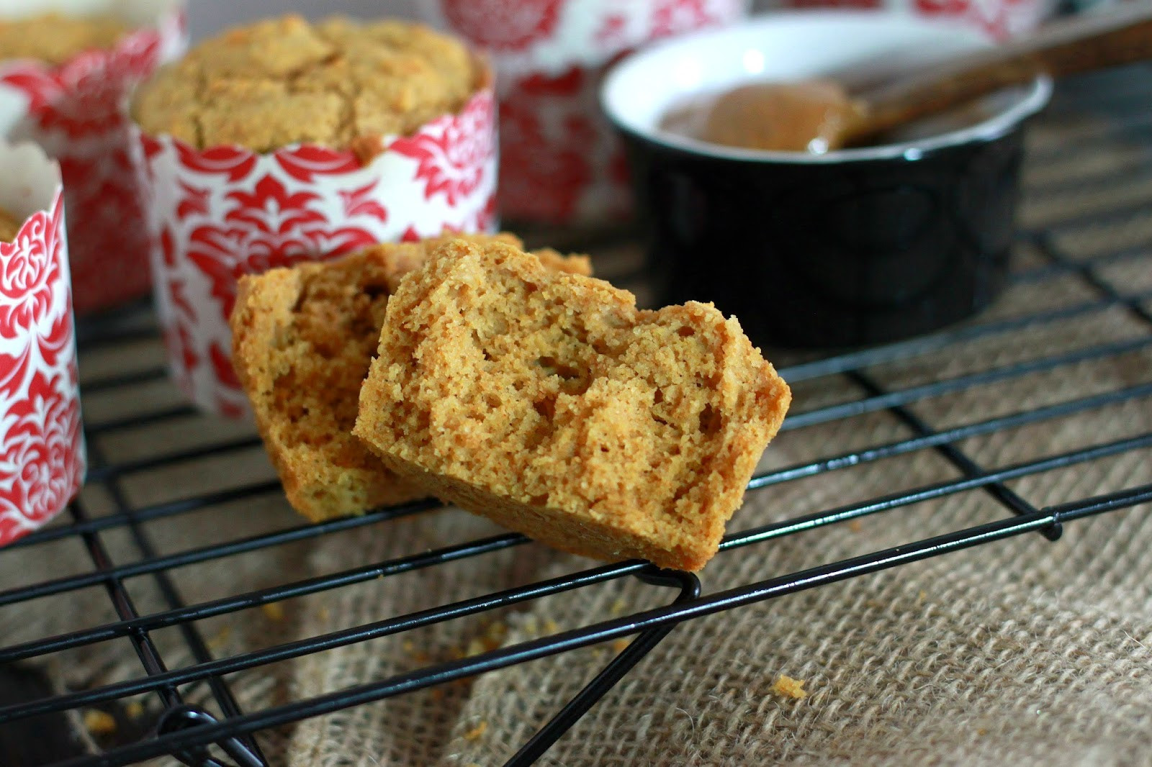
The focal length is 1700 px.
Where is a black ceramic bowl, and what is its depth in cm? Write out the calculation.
Pixel: (829, 201)
Edges: (608, 115), (1013, 233)
Apparent size = √((1013 - 608)² + (233 - 115)²) = 422 px
True size ≈ 8.1 cm
Depth = focal length · true size / apparent size = 1700 · 8.1 / 422 = 32.6 cm
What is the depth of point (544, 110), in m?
0.384
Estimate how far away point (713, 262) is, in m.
0.330
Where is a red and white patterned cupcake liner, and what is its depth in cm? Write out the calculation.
Pixel: (297, 221)
Edges: (155, 287), (493, 132)
Apparent size = √((493 - 155)² + (287 - 132)²) = 372 px
True size ≈ 6.7 cm
Depth = focal length · true size / apparent size = 1700 · 6.7 / 372 = 30.6 cm
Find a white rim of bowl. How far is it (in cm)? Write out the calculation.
Pixel: (862, 153)
Edges: (599, 95), (1038, 112)
Apparent size = √((1038 - 599)² + (112 - 95)²) = 439 px
True size ≈ 8.3 cm
Depth = focal length · true size / apparent size = 1700 · 8.3 / 439 = 32.1 cm
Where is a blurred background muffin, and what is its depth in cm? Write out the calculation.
Pixel: (301, 162)
Edges: (153, 270), (466, 49)
Apparent size = √((466 - 153)² + (270 - 49)²) = 383 px
True size ≈ 7.0 cm
Depth = focal length · true size / apparent size = 1700 · 7.0 / 383 = 31.1 cm
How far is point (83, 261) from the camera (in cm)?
36.6
